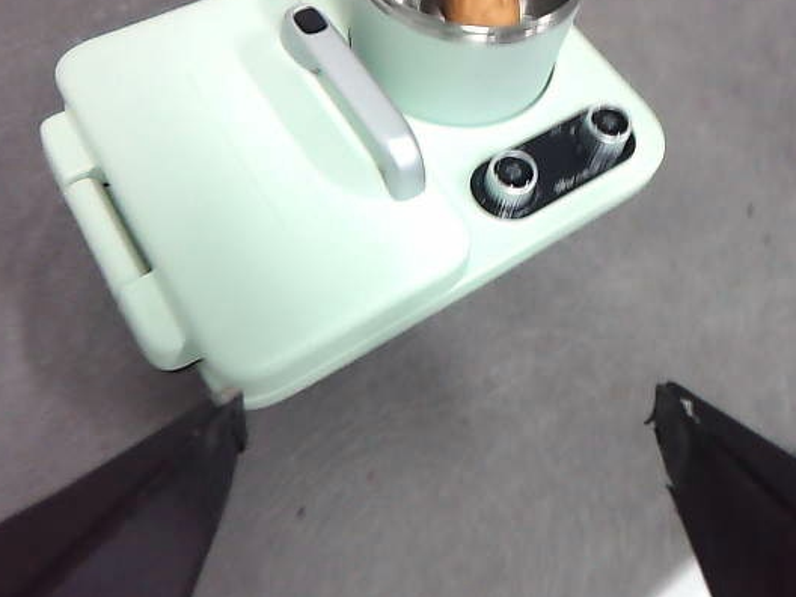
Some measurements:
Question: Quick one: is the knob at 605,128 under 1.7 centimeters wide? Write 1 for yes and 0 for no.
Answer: 0

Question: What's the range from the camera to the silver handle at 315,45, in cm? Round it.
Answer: Around 40 centimeters.

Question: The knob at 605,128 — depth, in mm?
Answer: About 469 millimeters.

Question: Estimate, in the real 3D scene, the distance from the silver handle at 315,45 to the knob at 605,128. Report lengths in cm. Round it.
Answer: About 20 centimeters apart.

